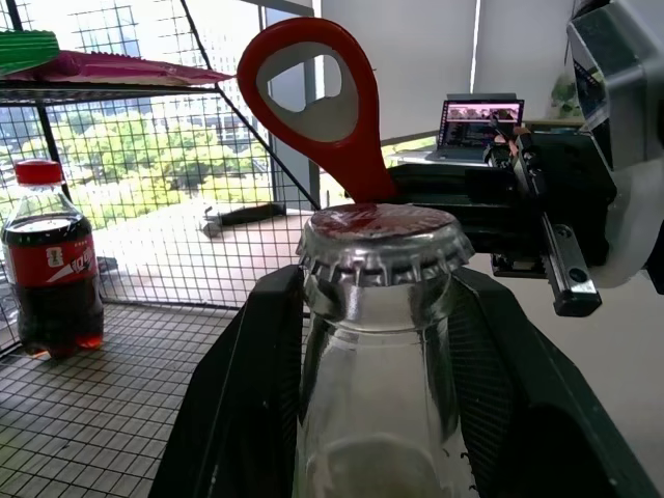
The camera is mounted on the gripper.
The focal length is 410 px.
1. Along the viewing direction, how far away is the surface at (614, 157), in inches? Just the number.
4.6
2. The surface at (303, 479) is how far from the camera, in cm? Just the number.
9.1
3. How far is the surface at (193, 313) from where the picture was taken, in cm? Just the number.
38.4
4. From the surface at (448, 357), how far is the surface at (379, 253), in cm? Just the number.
3.0
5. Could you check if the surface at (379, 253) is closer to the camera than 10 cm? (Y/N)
Y
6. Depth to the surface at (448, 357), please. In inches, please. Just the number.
3.3
